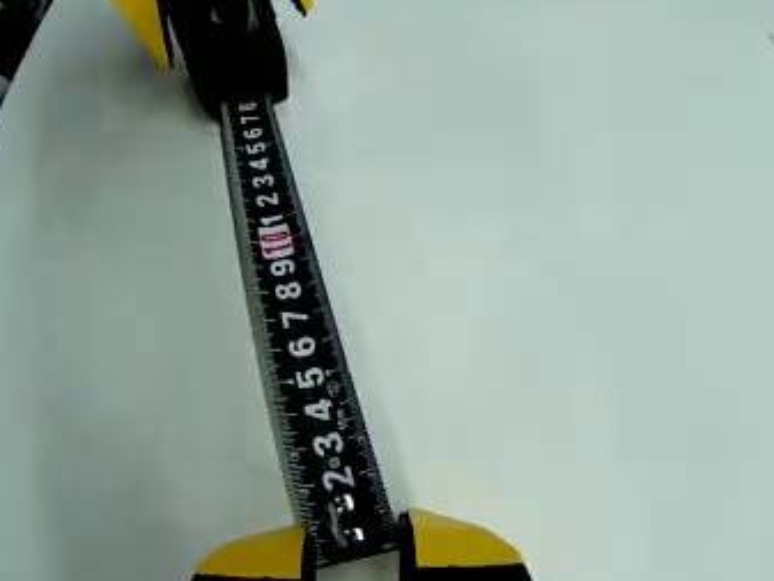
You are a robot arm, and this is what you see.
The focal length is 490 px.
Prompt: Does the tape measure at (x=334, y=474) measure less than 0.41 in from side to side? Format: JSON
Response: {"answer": false}

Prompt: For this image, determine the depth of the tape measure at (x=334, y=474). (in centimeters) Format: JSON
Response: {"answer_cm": 12}

